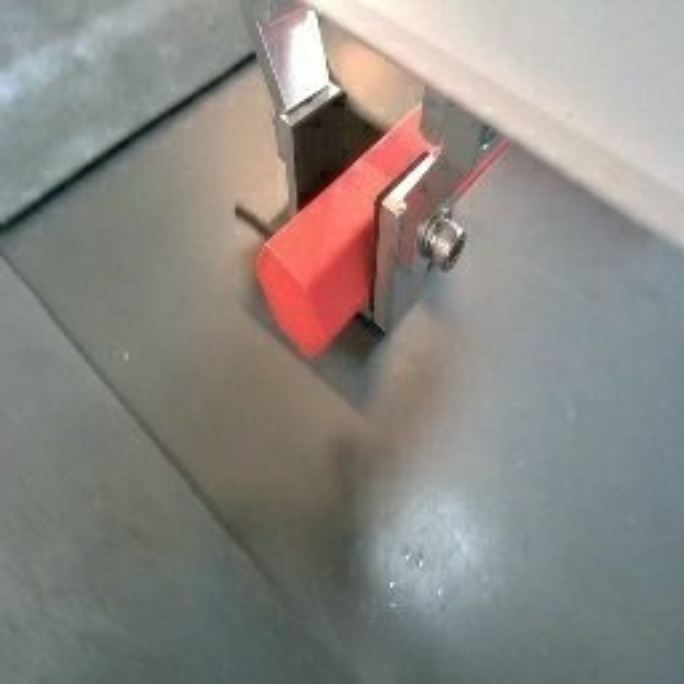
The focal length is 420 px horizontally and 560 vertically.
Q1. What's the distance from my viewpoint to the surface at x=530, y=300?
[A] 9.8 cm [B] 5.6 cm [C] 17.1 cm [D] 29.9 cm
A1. [D]

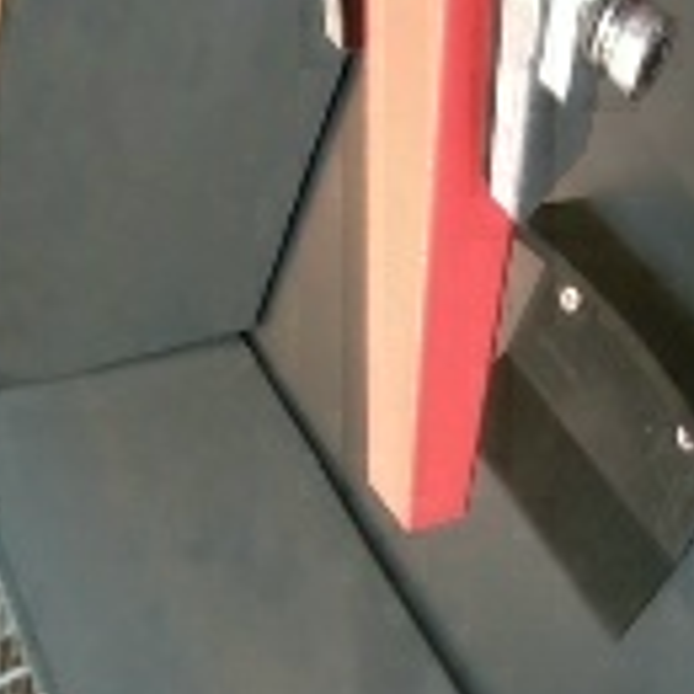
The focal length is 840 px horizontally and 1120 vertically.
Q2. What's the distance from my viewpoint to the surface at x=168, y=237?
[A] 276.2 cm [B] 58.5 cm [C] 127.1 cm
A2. [B]

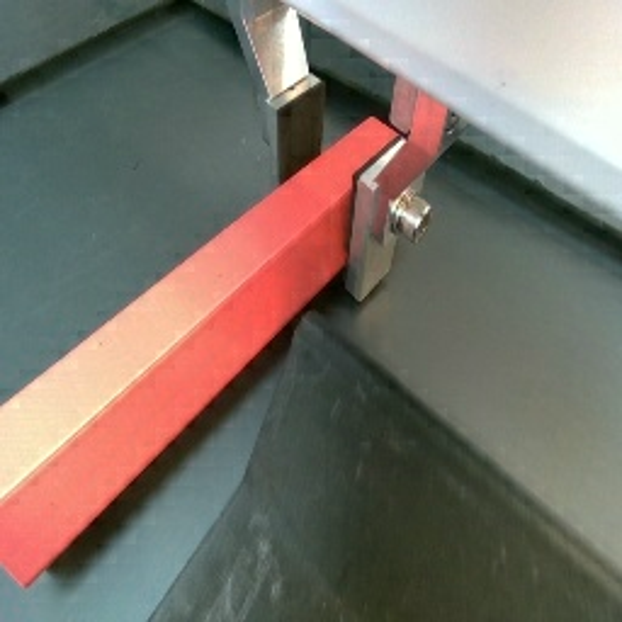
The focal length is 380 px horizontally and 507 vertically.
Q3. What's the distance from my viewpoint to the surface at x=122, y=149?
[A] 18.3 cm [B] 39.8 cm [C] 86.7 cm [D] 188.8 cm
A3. [A]

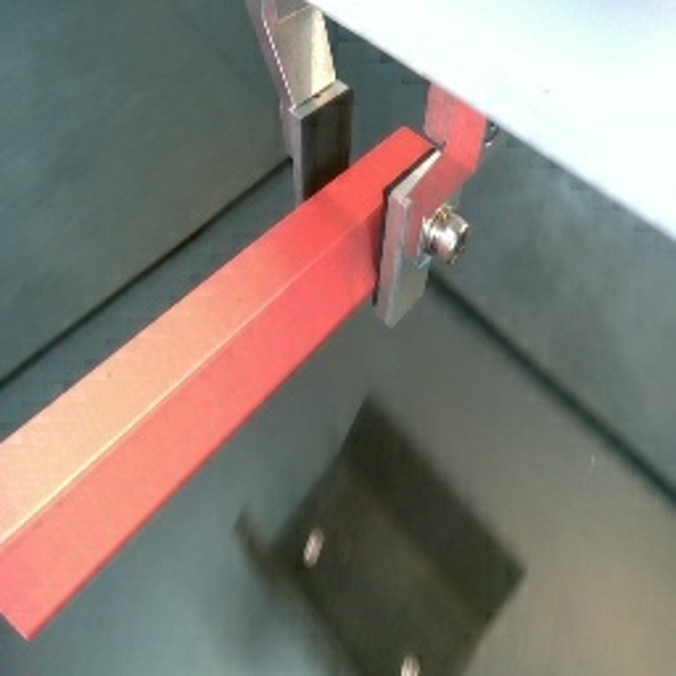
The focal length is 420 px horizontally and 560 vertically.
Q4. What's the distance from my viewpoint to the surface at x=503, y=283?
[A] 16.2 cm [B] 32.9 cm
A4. [B]

